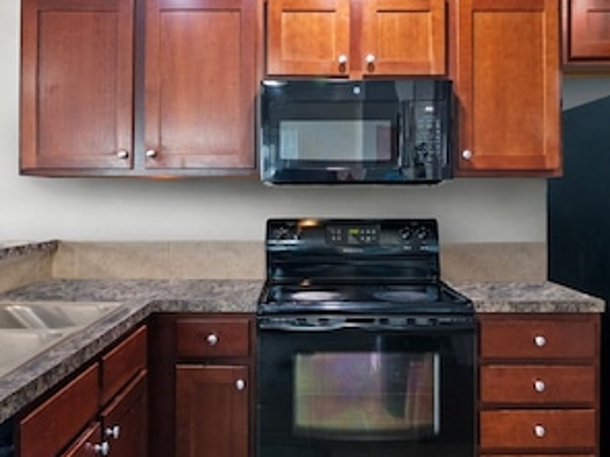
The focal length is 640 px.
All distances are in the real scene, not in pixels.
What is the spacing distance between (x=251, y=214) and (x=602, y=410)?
5.41ft

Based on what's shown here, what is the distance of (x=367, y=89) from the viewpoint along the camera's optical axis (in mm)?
2507

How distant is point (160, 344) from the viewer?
2.34 meters

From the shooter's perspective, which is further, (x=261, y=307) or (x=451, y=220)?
(x=451, y=220)

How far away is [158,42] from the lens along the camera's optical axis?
2.60 m

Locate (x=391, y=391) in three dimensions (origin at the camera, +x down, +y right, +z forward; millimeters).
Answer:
(577, 304, 2260)

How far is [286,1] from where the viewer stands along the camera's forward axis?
259cm

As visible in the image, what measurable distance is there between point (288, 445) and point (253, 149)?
45.2 inches

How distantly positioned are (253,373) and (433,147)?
110cm

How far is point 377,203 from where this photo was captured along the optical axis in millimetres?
2966

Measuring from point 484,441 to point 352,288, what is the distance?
77 centimetres

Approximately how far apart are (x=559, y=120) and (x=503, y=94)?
0.81 feet

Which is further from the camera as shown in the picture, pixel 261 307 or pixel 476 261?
pixel 476 261

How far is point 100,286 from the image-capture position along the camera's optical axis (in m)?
2.71

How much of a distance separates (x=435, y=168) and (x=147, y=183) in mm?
1325

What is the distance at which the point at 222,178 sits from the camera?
289 centimetres

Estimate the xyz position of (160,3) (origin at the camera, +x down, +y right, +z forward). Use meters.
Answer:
(-0.91, -0.59, 2.60)

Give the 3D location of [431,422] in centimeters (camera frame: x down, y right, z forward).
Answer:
(69, 44, 226)

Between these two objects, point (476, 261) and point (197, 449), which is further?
point (476, 261)

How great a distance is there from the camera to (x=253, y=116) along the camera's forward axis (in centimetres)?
260

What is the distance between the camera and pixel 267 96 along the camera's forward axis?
2.49 metres
